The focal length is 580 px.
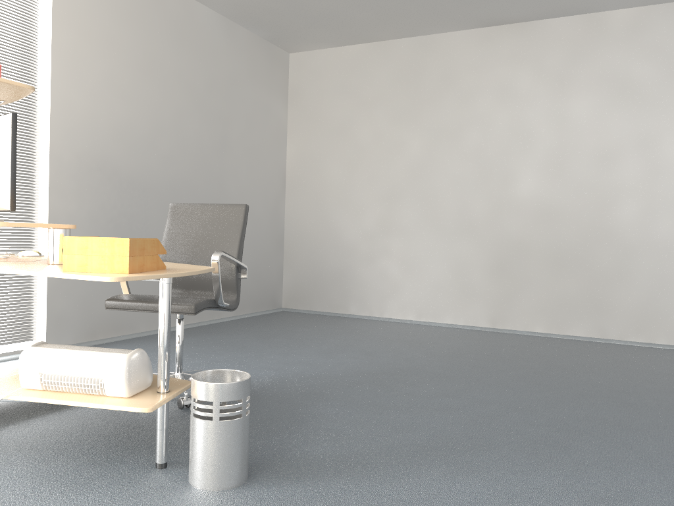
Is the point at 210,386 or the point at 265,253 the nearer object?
the point at 210,386

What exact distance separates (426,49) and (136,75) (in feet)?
9.66

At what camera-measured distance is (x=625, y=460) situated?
238 centimetres

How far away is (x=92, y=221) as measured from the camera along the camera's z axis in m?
4.40

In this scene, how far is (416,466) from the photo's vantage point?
88.4 inches

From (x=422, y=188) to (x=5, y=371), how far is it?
166 inches

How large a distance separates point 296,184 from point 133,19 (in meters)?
2.61

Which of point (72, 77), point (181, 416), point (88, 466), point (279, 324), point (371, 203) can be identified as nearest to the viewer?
point (88, 466)

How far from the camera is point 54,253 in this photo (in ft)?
7.41

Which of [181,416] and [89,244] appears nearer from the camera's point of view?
[89,244]

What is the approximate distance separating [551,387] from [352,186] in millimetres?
3463

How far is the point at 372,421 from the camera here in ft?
9.11

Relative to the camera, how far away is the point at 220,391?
1.97 m

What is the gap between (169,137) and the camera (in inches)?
200

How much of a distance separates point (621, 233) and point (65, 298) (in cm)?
465

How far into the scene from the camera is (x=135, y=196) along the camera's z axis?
477 centimetres

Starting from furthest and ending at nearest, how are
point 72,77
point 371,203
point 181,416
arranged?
point 371,203
point 72,77
point 181,416

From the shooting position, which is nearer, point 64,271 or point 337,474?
point 64,271

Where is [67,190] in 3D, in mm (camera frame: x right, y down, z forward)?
(-1937, -447, 4194)

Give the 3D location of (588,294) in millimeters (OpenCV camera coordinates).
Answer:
(2313, 384, 5362)

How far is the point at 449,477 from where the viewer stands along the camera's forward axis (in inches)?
84.9

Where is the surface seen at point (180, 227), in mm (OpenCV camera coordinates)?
(-904, -146, 3374)

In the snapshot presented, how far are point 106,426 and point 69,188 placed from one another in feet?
7.29
